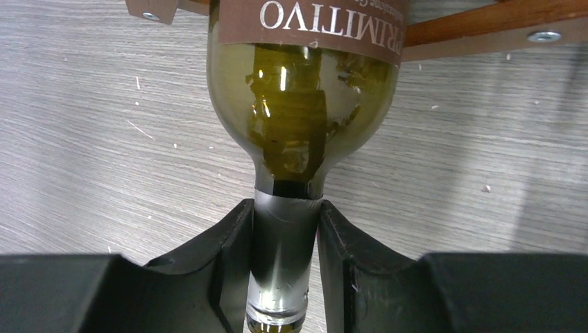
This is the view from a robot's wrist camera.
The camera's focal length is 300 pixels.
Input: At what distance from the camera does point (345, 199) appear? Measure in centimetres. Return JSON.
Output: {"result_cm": 19.8}
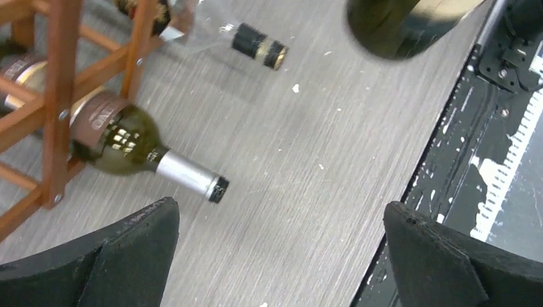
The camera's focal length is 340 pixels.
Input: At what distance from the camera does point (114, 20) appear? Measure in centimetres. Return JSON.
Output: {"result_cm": 43.0}
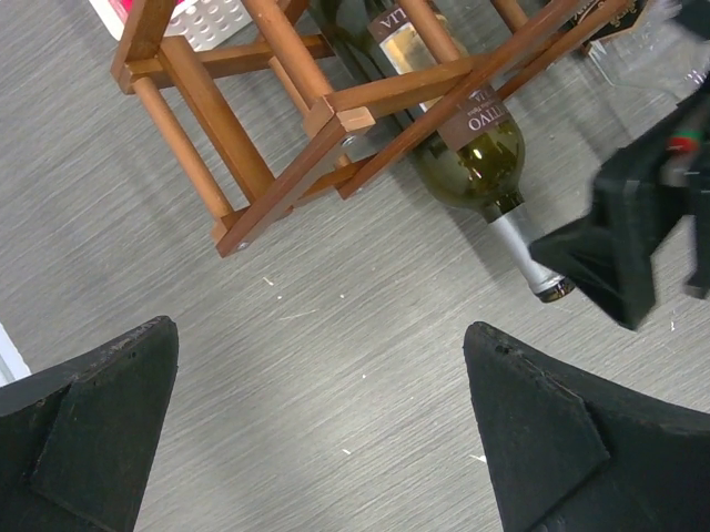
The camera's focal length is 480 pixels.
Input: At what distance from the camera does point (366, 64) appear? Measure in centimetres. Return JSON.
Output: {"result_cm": 32.9}
